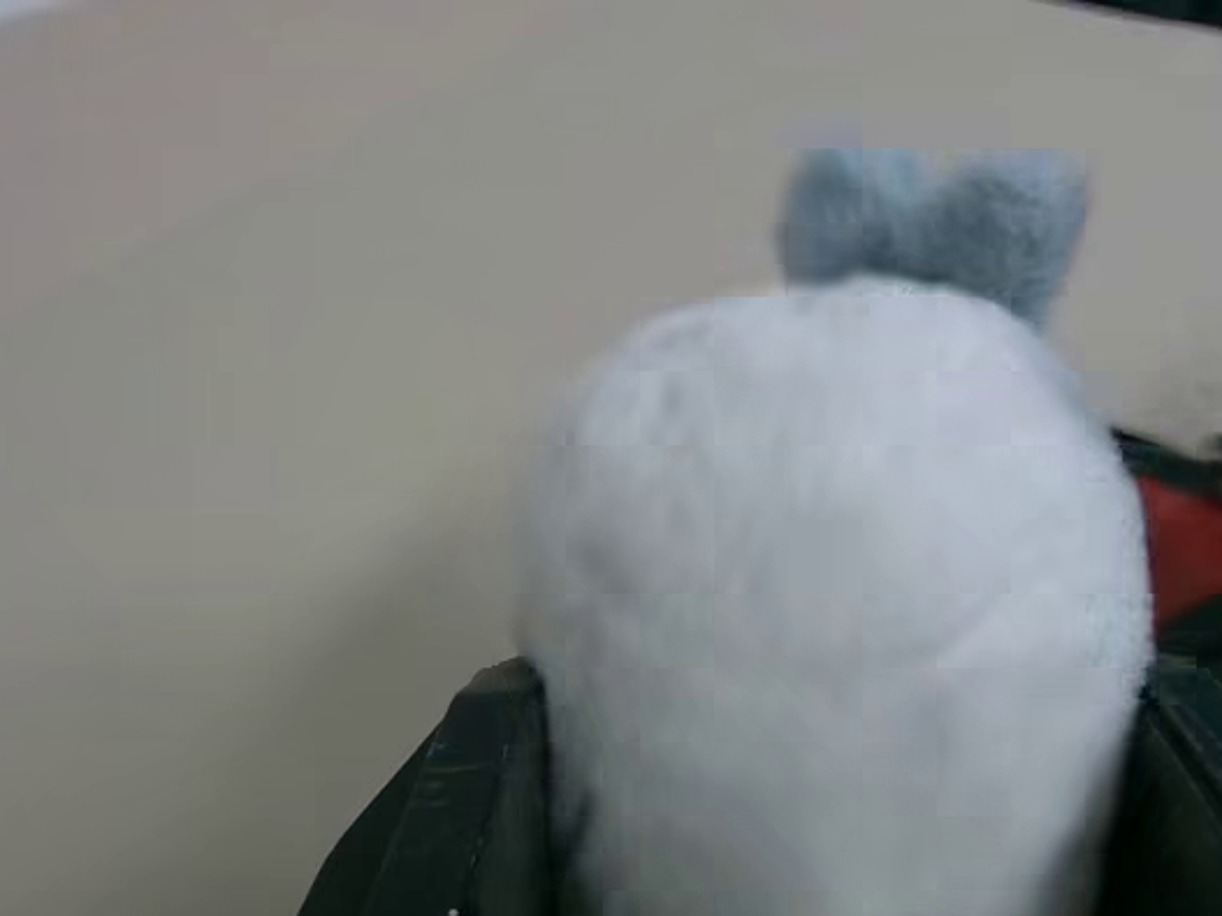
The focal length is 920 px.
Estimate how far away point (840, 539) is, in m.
0.07
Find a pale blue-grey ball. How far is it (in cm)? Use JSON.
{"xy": [831, 675], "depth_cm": 6.9}
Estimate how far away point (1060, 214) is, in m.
0.08
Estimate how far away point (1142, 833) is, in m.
0.08
